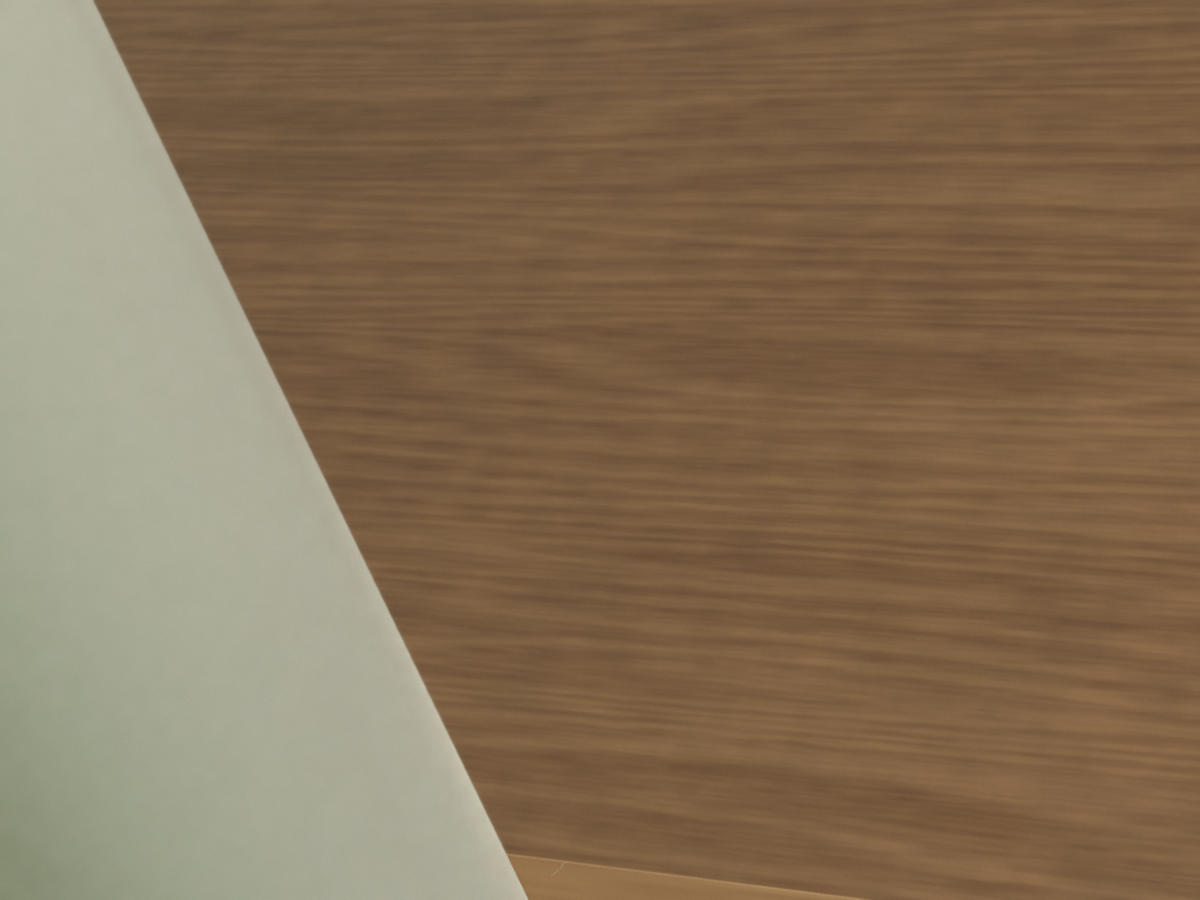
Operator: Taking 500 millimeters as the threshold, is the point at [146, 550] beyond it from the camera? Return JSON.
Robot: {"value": false}
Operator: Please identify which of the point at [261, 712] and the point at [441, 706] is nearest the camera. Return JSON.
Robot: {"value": "point at [261, 712]"}
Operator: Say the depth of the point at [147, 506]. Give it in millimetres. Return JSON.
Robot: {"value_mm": 331}
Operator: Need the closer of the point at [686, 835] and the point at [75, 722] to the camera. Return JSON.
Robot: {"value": "point at [75, 722]"}
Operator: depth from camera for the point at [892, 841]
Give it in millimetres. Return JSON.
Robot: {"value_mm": 1929}
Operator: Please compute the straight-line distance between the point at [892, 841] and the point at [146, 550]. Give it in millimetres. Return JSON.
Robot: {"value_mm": 1630}
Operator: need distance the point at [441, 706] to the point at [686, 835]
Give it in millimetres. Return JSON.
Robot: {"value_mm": 239}
